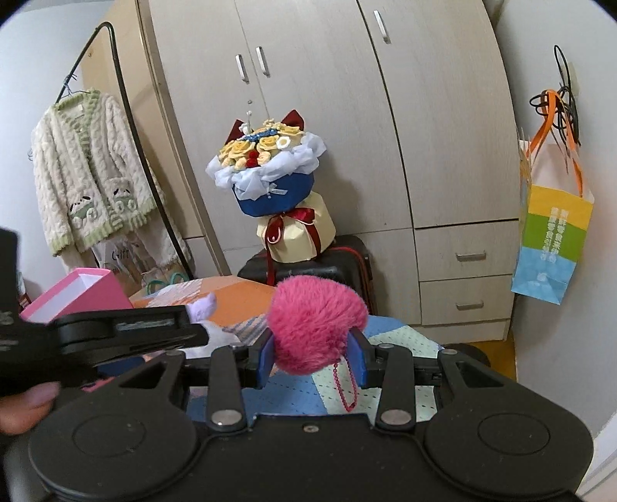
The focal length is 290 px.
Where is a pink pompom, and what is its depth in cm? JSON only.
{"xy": [316, 324], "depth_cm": 14.0}
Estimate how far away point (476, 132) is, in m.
0.619
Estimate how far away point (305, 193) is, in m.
0.663
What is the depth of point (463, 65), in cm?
53.2
